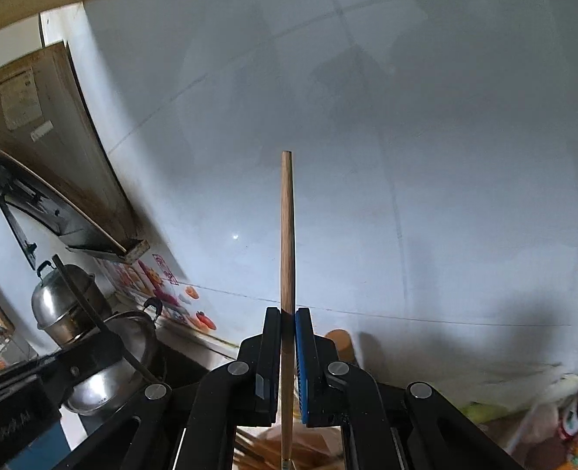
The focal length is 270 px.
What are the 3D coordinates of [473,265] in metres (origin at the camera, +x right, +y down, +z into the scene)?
(0.158, 0.025, 0.189)

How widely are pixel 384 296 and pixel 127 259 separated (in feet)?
1.28

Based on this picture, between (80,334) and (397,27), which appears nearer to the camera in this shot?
(397,27)

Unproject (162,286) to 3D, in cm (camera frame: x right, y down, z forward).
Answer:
(-30.9, 12.3, 59.7)

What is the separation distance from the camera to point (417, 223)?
200 mm

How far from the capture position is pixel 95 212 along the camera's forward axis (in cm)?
38.4

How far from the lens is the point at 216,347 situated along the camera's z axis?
608 mm

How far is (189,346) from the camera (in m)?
0.66

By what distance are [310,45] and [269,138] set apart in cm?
9.2

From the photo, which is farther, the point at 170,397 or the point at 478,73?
the point at 478,73

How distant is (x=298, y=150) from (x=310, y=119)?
31 millimetres

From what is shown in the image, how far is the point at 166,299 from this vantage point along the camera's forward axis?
2.096ft

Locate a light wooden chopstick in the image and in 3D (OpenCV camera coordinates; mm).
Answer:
(287,234), at (-1, 0, 120)

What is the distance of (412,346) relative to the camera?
28.2 centimetres

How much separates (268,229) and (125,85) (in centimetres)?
28.3

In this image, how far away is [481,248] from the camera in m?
0.18

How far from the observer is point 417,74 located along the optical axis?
5.42 inches

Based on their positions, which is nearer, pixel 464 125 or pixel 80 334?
pixel 464 125
